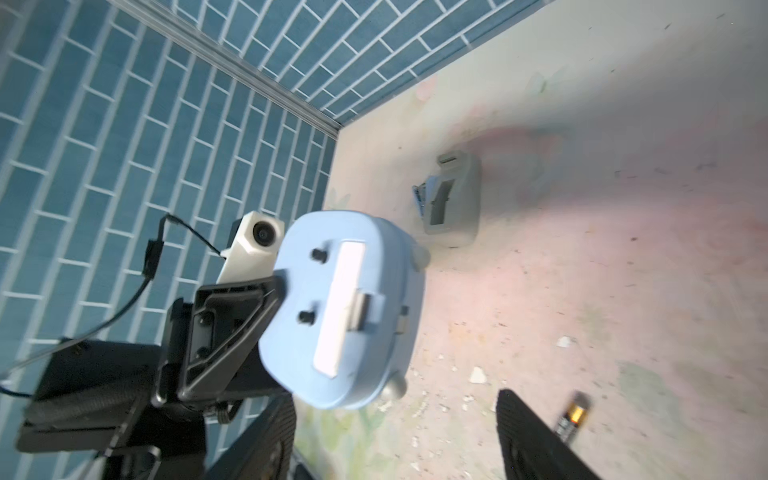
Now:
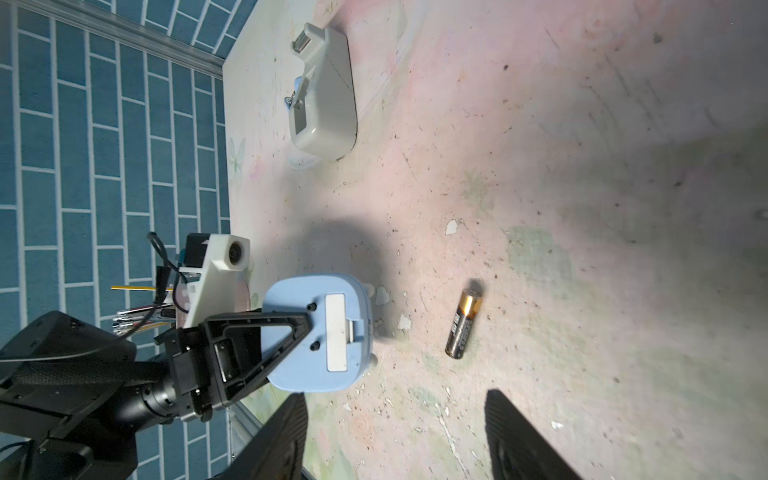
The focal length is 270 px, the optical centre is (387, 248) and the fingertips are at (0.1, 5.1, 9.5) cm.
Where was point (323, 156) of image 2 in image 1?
[438, 240]
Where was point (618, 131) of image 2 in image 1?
[735, 322]
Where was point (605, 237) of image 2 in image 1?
[717, 399]
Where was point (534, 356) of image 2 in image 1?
[637, 477]
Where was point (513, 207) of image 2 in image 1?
[629, 346]
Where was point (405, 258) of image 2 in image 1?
[509, 351]
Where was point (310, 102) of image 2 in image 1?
[450, 205]
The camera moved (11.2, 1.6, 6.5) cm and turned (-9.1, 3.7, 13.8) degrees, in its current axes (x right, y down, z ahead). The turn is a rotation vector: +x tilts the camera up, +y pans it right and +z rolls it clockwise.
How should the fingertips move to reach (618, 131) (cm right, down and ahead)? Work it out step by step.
In image 1: (735, 322)
Lens distortion: small
Corrected for the turn = (735, 322) rotated by (9.1, -3.7, -13.8) degrees = (692, 199)
Disparity in x = 692 - 618 = 74 px
Pixels from centre = 692 - 387 = 305 px
Depth = (focal length × move right - pixels from centre × move ahead) / disparity = (270 × 11.2 - 305 × 6.5) / 74 = (3024 - 1982.5) / 74 = 1041.5 / 74 = 14.1 cm
Right of the camera ≈ 12.1 cm
Down from the camera ≈ -5.8 cm
From the fingertips = (right, down, depth) - fingertips = (12.1, -5.8, 14.1) - (0.1, 5.1, 9.5) = (12.0, -10.9, 4.6) cm
Is that point where the fingertips would close? no
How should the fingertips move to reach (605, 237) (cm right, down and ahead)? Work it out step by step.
In image 1: (717, 399)
Lens distortion: small
Corrected for the turn = (717, 399) rotated by (9.1, -3.7, -13.8) degrees = (681, 270)
Disparity in x = 681 - 605 = 76 px
Pixels from centre = 681 - 387 = 294 px
Depth = (focal length × move right - pixels from centre × move ahead) / disparity = (270 × 11.2 - 294 × 6.5) / 76 = (3024 - 1911) / 76 = 1113 / 76 = 14.6 cm
Right of the camera = (x - centre x) × depth / focal length = (605 - 387) × 14.6 / 270 = 11.8 cm
Down from the camera = (y - centre y) × depth / focal length = (237 - 248) × 14.6 / 270 = -0.6 cm
From the fingertips = (right, down, depth) - fingertips = (11.8, -0.6, 14.6) - (0.1, 5.1, 9.5) = (11.7, -5.7, 5.1) cm
Is that point where the fingertips would close? no
